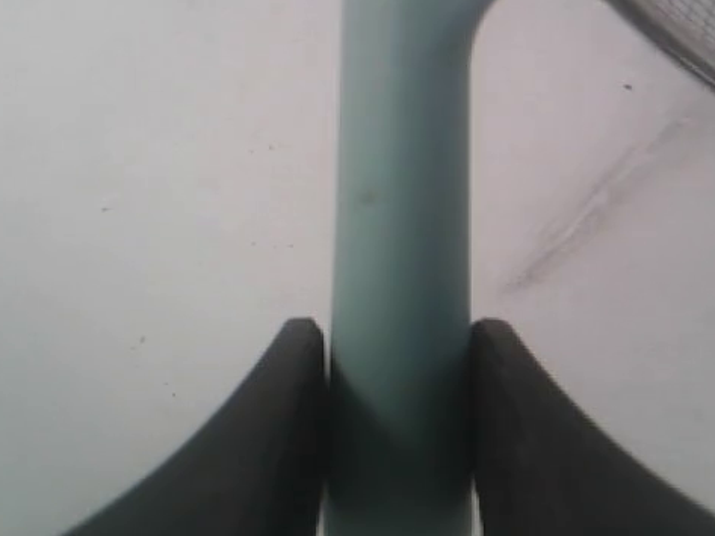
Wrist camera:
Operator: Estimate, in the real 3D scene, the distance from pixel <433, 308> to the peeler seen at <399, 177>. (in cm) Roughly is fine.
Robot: 2 centimetres
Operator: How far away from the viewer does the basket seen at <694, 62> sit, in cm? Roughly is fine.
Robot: 23 centimetres
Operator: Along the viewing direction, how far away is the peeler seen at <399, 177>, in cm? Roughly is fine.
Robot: 10 centimetres
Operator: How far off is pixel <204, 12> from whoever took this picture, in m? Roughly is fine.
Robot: 0.23 metres
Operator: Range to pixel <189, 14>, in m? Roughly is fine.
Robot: 0.23 metres
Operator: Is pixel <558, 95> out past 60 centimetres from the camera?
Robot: No
